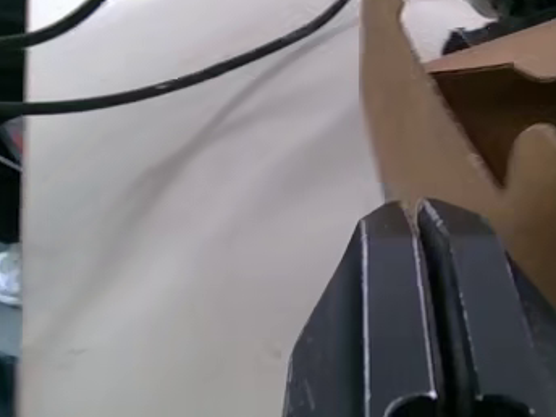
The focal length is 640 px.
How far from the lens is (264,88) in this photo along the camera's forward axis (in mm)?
280

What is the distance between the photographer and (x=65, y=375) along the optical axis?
0.225 meters

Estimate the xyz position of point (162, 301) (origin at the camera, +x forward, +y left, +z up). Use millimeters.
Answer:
(230, 40, -33)

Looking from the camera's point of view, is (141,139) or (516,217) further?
(141,139)

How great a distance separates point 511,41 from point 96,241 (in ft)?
0.593

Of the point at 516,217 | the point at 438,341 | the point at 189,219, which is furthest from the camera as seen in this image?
the point at 189,219

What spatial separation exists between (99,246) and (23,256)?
1.33 inches

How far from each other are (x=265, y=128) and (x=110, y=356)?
10.7 centimetres

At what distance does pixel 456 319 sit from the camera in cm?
6.3

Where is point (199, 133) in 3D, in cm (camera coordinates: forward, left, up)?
(27.7, 3.3, 3.2)

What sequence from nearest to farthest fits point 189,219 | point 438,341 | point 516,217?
point 438,341, point 516,217, point 189,219

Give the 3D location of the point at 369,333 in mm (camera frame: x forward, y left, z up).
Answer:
(62, -9, -12)

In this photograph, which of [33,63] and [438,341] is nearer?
[438,341]

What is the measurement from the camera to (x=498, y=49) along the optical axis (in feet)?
0.436

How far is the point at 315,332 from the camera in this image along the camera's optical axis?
0.068 m

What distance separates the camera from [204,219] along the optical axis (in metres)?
0.247

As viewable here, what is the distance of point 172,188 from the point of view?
0.262 metres

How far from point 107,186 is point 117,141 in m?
0.025

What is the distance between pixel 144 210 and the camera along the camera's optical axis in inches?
10.22

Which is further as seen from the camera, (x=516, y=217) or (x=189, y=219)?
(x=189, y=219)

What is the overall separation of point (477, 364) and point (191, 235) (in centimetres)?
19.3

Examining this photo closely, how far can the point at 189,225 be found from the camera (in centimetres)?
24.8

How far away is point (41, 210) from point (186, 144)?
6.6 cm
